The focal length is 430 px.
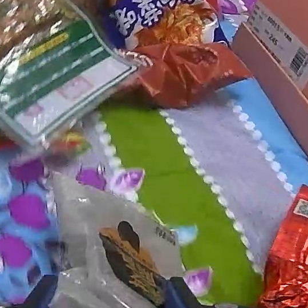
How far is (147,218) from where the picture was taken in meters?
0.179

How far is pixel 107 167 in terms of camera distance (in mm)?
244

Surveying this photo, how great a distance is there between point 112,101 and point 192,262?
0.403 ft

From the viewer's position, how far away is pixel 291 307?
16.0 cm

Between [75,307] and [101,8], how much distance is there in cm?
22.8

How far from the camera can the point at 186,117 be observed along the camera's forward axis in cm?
29.3

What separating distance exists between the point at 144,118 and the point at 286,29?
14.3cm

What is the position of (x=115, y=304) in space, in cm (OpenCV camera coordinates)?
(-1.2, 4.8, 13.1)

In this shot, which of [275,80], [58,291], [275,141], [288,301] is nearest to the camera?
[58,291]

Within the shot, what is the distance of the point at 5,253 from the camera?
0.183 m

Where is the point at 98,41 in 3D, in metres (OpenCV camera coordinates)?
(-0.036, -0.076, 0.280)

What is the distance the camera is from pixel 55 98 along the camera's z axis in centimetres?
24.0

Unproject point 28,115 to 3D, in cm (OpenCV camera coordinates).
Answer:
(-6.8, -2.2, 22.8)

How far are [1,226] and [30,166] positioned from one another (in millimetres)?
46

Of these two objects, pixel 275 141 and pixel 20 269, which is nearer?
pixel 20 269

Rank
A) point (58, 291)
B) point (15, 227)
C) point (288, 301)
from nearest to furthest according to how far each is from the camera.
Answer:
point (58, 291)
point (288, 301)
point (15, 227)

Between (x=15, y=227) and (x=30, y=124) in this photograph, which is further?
(x=30, y=124)

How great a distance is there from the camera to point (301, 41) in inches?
12.17

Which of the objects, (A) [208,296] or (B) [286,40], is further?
(B) [286,40]

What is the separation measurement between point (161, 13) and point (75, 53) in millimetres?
87

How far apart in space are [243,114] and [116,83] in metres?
0.098

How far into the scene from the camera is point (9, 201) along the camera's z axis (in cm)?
20.8

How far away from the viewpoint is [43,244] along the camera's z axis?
0.640ft
